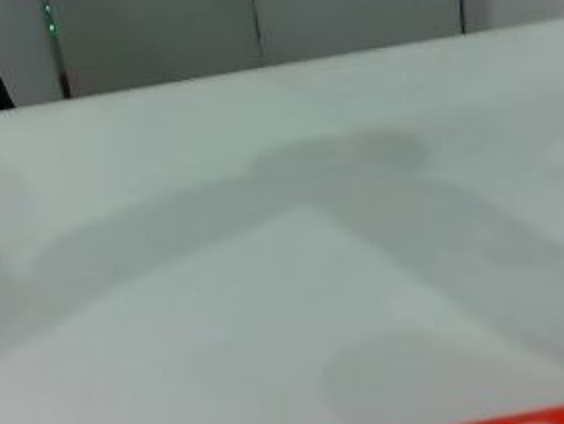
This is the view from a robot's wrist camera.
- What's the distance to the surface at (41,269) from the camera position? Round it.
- ~58 centimetres
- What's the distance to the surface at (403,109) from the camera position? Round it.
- ~71 centimetres
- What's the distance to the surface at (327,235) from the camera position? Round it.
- ~59 centimetres
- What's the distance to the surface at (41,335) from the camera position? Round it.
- ~53 centimetres
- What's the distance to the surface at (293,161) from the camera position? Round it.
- ~66 centimetres
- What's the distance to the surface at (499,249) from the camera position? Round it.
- ~56 centimetres
